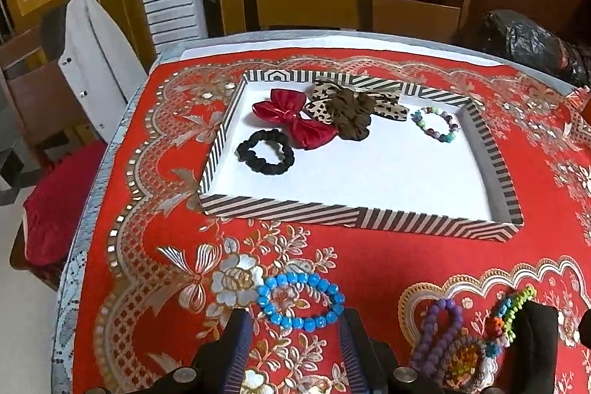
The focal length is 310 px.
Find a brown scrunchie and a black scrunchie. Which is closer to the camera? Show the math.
Brown scrunchie: pixel (350, 106), depth ≈ 36.0 cm
Black scrunchie: pixel (245, 151), depth ≈ 32.6 cm
Comparison: 32.6 < 36.0
Closer to the camera: black scrunchie
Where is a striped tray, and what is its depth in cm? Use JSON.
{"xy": [220, 197], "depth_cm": 26.5}
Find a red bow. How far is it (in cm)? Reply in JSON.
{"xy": [308, 133], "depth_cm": 33.9}
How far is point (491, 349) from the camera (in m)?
0.218
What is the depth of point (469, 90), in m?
0.445
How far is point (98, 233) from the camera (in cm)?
28.5
